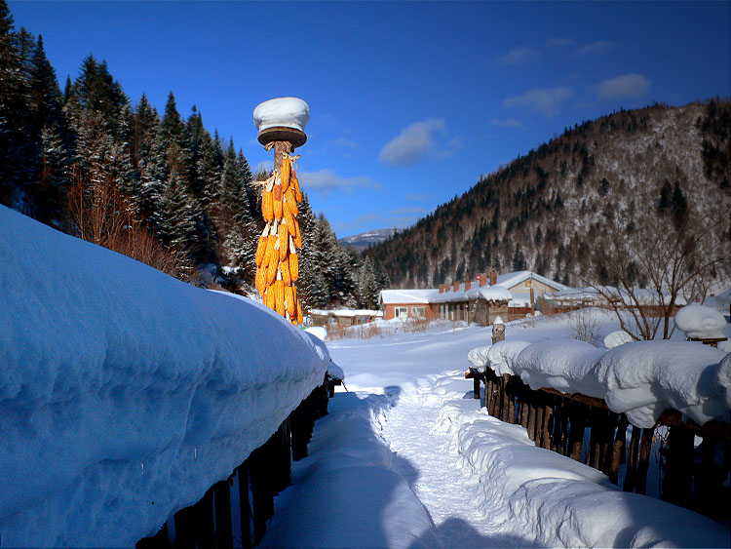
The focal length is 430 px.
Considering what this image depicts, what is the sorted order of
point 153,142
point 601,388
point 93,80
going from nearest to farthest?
point 601,388 → point 153,142 → point 93,80

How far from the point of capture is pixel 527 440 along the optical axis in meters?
5.70

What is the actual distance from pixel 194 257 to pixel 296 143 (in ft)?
96.0

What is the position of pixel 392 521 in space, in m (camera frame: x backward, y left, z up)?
(-2.95, -0.19, -1.71)

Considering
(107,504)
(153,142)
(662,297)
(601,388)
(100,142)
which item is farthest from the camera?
(153,142)

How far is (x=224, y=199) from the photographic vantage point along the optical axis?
137ft

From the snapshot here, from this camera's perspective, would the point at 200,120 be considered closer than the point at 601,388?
No

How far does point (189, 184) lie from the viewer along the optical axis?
41.5m

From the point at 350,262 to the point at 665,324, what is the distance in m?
51.8

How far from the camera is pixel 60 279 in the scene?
0.99 m

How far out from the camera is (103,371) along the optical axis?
0.97 m

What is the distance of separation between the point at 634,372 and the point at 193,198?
38.2 m

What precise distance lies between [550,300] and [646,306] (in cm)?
2572

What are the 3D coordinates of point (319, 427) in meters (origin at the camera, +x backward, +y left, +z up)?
(-6.55, 0.71, -2.35)

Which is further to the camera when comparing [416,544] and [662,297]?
[662,297]

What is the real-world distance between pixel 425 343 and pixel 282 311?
16.9 m

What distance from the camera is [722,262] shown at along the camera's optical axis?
958cm

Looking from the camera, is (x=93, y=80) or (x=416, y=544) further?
(x=93, y=80)

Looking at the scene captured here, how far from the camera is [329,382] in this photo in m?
8.36

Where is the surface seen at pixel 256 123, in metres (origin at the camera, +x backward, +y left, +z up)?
(-6.48, 1.65, 2.29)

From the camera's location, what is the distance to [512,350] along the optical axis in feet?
21.3

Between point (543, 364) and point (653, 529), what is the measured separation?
2.38 meters

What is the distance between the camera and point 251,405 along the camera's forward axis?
195cm
